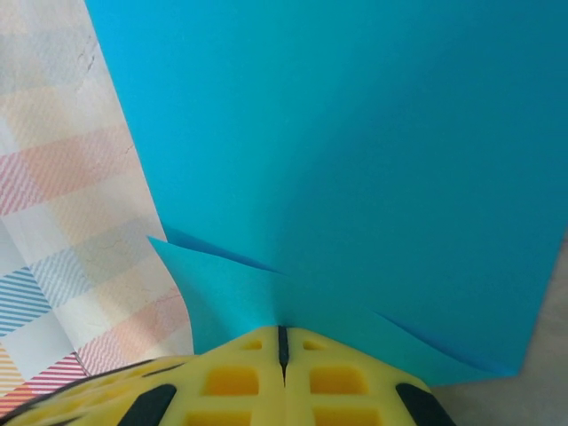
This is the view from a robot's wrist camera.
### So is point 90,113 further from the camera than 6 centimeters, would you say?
Yes

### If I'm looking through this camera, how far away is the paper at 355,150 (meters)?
Approx. 0.06 meters

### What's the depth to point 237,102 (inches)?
Approx. 3 inches

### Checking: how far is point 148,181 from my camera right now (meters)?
Approx. 0.11 meters

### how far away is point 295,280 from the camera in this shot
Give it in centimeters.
Approx. 8 centimeters

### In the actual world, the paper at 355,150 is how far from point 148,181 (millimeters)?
Approx. 76 millimeters

